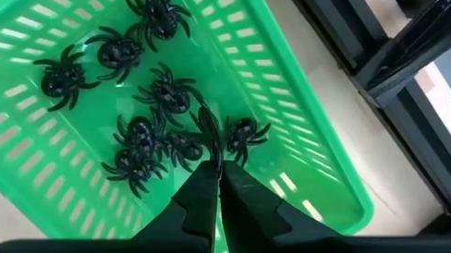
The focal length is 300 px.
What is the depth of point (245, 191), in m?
0.08
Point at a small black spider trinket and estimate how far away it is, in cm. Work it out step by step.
Pixel: (121, 50)
Edge pixels: (107, 27), (125, 77)
Apparent size = √((125 - 107)² + (77 - 27)²) = 53 px
True size ≈ 2.5 cm
Distance = focal length × true size / apparent size = 300 × 2.5 / 53 = 14.2 cm
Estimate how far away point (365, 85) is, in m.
0.15
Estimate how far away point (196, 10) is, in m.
0.15
